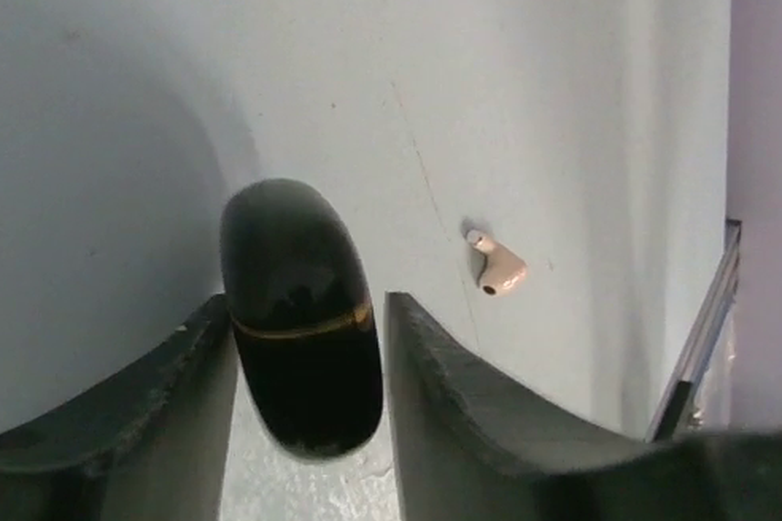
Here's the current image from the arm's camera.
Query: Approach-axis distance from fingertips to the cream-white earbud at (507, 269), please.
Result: The cream-white earbud at (507, 269) is 2.5 inches ahead.
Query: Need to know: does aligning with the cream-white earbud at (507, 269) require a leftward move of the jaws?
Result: No.
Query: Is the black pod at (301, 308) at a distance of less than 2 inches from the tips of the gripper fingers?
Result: Yes.
